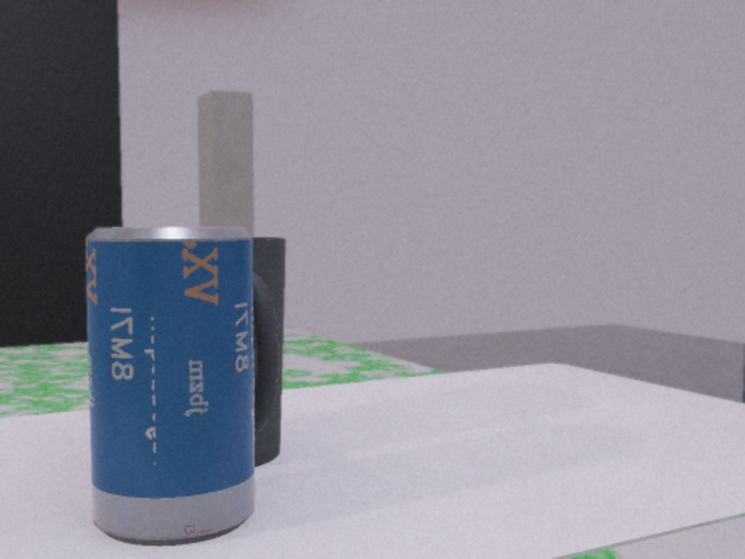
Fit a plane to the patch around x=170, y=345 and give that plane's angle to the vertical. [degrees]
~0 deg
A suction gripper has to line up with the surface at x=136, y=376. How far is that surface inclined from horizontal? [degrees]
~90 deg
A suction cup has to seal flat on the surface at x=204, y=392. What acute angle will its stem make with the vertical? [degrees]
~90 deg
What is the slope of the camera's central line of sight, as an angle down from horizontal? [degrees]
~4 deg
